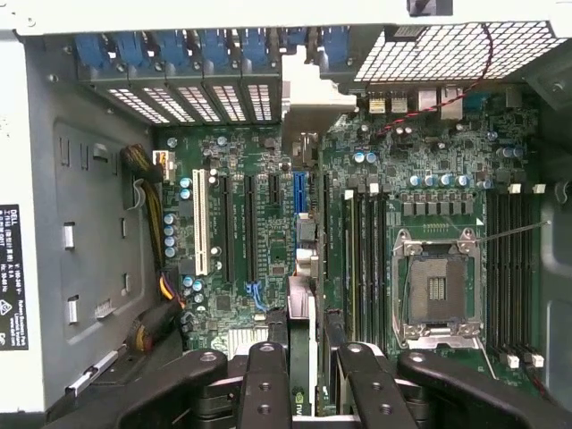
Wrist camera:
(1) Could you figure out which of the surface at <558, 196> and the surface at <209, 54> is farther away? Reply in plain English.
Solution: The surface at <558, 196>.
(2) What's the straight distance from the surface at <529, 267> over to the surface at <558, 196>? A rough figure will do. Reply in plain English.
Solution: About 6 cm, straight-line.
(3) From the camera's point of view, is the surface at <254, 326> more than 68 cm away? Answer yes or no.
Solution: no
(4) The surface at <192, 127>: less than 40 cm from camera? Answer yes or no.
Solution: yes
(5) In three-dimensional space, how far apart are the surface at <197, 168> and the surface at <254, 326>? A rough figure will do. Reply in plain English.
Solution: Roughly 14 cm.
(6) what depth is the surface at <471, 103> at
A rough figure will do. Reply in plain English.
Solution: It's about 29 cm away.
